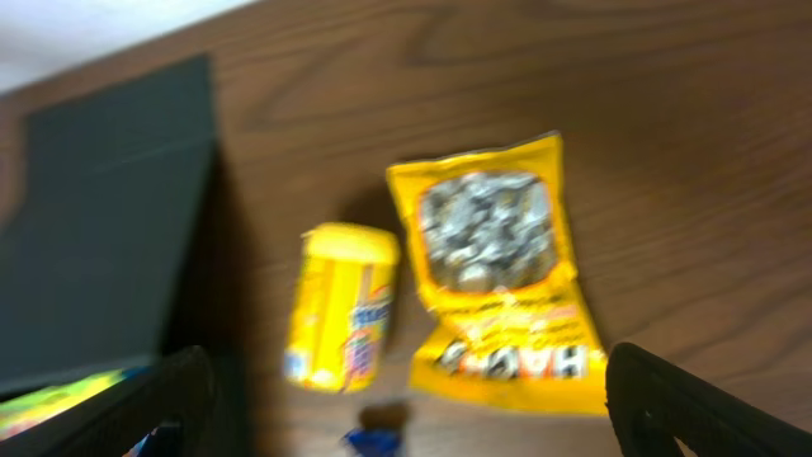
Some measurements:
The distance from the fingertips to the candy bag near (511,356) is 15.6 centimetres.
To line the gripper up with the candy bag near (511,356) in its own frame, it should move 6.2 centimetres right and 9.2 centimetres down.
